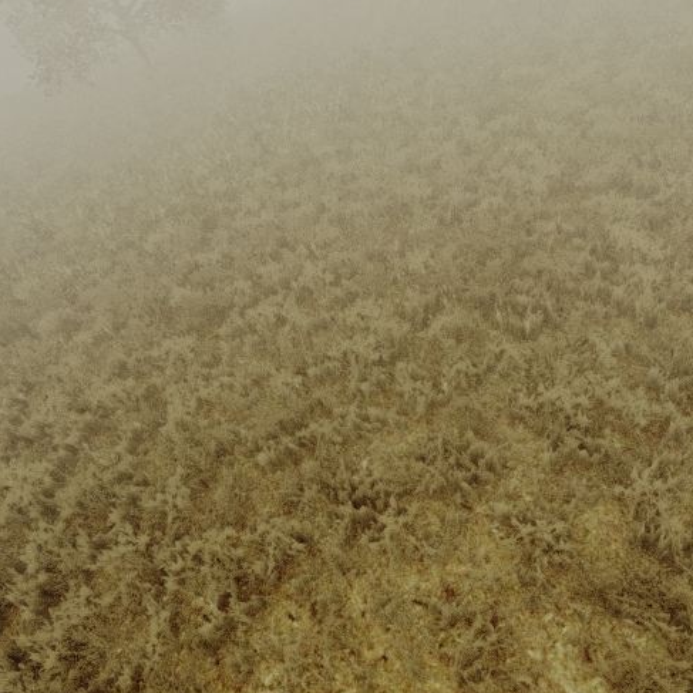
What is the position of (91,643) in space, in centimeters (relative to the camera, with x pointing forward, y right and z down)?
(419, -236, 274)

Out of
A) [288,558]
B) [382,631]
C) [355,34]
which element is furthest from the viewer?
[355,34]

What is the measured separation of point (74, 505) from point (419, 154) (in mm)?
8242

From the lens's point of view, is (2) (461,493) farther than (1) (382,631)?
Yes

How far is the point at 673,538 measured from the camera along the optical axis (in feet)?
11.8

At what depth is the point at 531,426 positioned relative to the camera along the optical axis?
490 centimetres

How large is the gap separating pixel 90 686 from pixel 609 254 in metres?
7.56

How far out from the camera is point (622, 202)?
6.51 m

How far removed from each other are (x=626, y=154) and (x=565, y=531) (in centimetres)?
641

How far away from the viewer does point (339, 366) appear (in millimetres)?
5745

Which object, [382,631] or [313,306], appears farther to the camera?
[313,306]

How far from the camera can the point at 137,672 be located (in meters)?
4.08

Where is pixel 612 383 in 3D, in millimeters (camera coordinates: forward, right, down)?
(4257, 2453, 339)

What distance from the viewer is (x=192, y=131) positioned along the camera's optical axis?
13.5 metres

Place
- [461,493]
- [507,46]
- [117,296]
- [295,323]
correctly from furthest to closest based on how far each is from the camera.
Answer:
[507,46] > [117,296] > [295,323] > [461,493]

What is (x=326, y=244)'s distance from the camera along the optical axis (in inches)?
319

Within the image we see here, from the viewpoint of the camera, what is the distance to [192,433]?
5.69 metres

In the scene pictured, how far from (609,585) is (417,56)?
45.7 ft

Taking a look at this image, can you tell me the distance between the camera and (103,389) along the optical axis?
6232 millimetres

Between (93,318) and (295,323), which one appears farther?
(93,318)

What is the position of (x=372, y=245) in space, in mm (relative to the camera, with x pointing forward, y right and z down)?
(7322, 404, -1631)

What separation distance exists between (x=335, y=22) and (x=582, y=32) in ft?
35.3

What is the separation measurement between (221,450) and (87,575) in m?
1.86
